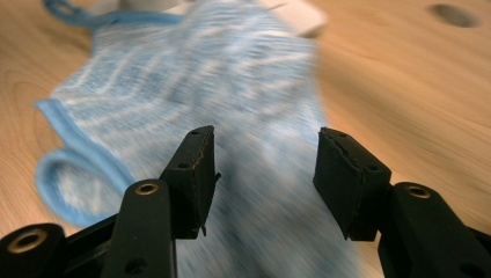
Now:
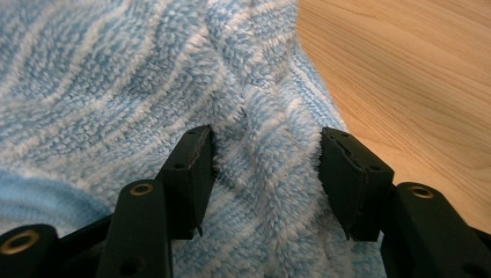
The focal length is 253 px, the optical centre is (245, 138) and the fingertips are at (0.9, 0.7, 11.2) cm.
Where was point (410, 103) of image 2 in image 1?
[408, 134]
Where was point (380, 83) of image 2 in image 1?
[383, 117]
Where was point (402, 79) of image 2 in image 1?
[401, 114]
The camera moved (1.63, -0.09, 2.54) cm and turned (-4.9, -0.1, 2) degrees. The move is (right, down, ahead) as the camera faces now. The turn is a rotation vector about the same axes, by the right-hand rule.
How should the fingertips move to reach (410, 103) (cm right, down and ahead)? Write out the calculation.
In image 1: (408, 134)
Lens distortion: small
With the camera's turn undone = (408, 134) rotated by (4.9, 0.1, -2) degrees = (409, 107)
Parallax in y = 107 - 103 = 4 px, too small to triangulate
Depth: about 14.5 cm
Right of the camera = (x - centre x) * depth / focal length = (410 - 245) * 14.5 / 253 = 9.5 cm
Down from the camera = (y - centre y) * depth / focal length = (103 - 138) * 14.5 / 253 = -2.0 cm
Offset = (right, down, depth) - fingertips = (9.5, -2.0, 14.5) - (0.9, 0.7, 11.2) = (8.6, -2.7, 3.3) cm
Would closing now pinch that exact spot? no
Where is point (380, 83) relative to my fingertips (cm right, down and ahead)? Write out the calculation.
In image 1: (383, 117)
Lens distortion: small
With the camera's turn undone = (383, 117) rotated by (4.9, 0.1, -2) degrees = (384, 90)
Parallax in y = 90 - 83 = 7 px, too small to triangulate
Depth: about 15.1 cm
Right of the camera = (x - centre x) * depth / focal length = (380 - 245) * 15.1 / 253 = 8.1 cm
Down from the camera = (y - centre y) * depth / focal length = (83 - 138) * 15.1 / 253 = -3.3 cm
Offset = (right, down, depth) - fingertips = (8.1, -3.3, 15.1) - (0.9, 0.7, 11.2) = (7.2, -4.0, 3.9) cm
Would closing now pinch that exact spot? no
